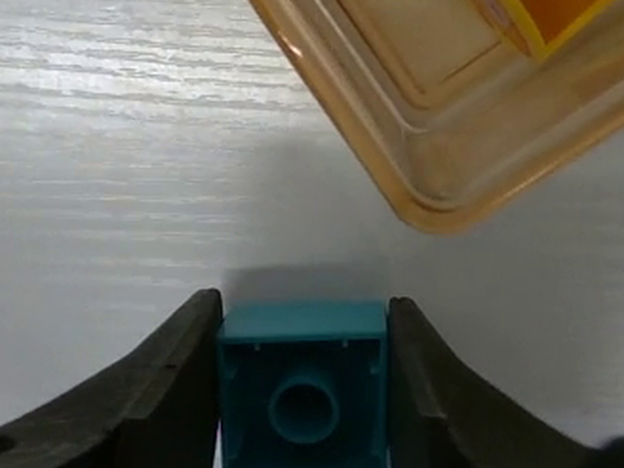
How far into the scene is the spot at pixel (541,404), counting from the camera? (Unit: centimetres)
15.6 cm
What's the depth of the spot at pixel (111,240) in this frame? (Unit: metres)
0.157 m
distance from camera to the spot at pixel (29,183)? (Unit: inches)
6.1 in
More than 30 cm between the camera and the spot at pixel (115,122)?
no
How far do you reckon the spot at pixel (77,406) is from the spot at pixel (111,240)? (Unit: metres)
0.071 m
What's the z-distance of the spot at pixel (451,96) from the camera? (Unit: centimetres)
14.3 cm
